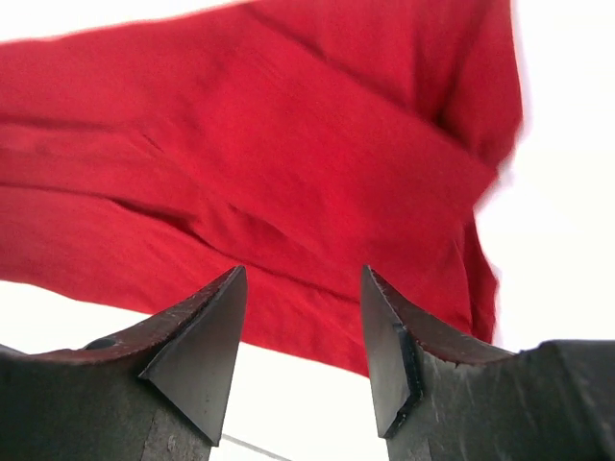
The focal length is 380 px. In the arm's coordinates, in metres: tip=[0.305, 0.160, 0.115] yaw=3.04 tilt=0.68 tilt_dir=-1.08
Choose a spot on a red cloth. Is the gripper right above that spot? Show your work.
Red cloth: at (304, 141)
Spot straight below the gripper: (370, 214)
Error right in the image: about -0.043 m
Error up in the image: about 0.041 m
Image right, in the arm's axes = (cos(yaw), sin(yaw)) = (cos(3.04), sin(3.04)) = (-0.995, 0.101)
Image up, in the arm's axes = (-sin(yaw), cos(yaw)) = (-0.101, -0.995)
Move = error right * image right + error up * image up = -0.043 * (-0.995, 0.101) + 0.041 * (-0.101, -0.995) = (0.039, -0.045) m
New position = tip + move = (0.305, 0.160) + (0.039, -0.045) = (0.344, 0.115) m
Distance to move = sqrt(0.039^2 + (-0.045)^2) = 0.060 m
Lined up (within 0.02 m)? 0.060 >= 0.02, so no
